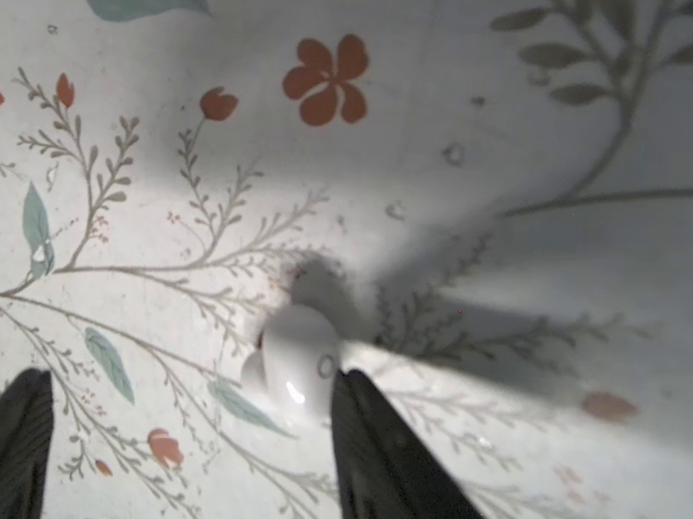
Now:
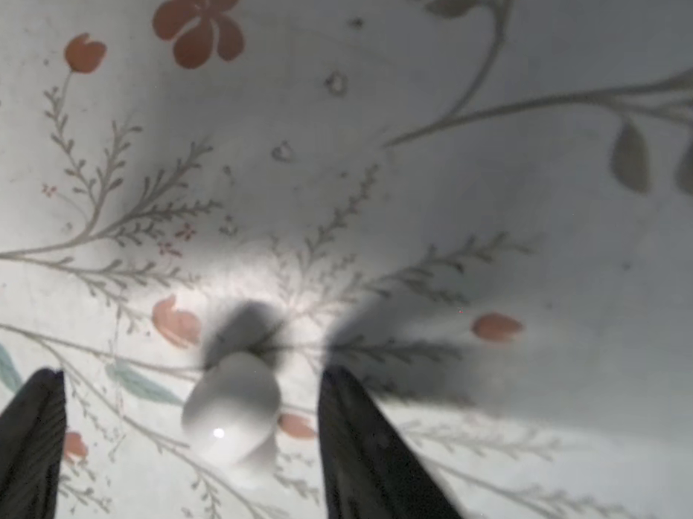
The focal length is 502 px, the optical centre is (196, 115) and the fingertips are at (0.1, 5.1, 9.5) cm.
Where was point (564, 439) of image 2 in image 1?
out of view
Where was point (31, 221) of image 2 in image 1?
[154, 242]
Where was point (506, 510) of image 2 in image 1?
out of view
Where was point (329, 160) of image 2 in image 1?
[441, 223]
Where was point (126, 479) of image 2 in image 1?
[216, 492]
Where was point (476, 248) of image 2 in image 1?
[590, 325]
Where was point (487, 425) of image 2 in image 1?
[593, 504]
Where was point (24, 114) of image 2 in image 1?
[159, 150]
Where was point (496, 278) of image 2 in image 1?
[611, 357]
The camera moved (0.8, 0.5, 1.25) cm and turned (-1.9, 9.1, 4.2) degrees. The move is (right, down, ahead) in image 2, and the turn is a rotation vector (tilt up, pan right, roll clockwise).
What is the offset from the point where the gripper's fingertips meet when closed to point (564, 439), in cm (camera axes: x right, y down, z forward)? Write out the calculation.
Same point in image 1: out of view, so can't triangulate
Depth by eye ≈ 8.6 cm
Right of the camera ≈ 6.3 cm
Down from the camera ≈ 5.2 cm
From the fingertips = (right, down, depth) - fingertips = (6.3, 5.2, 8.6) - (0.1, 5.1, 9.5) = (6.2, 0.1, -0.9) cm
Between the fingers? no
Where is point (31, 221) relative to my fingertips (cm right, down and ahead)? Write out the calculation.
Same point in image 1: (154, 242)
Lens distortion: small
Without the rotation = (154, 242) rotated by (1.9, -9.1, -4.2) degrees = (82, 233)
Disparity in x = 82 - 31 = 51 px
Pixels from centre = 82 - 196 = -114 px
Depth = (focal length * move right - pixels from centre * move ahead) / disparity = (502 * 0.8 - (-114) * 1.25) / 51 = (401.6 - (-142.5)) / 51 = 544.1 / 51 = 10.7 cm
Right of the camera ≈ -3.5 cm
Down from the camera ≈ 2.1 cm
From the fingertips = (right, down, depth) - fingertips = (-3.5, 2.1, 10.7) - (0.1, 5.1, 9.5) = (-3.6, -3.0, 1.2) cm
Between the fingers? no
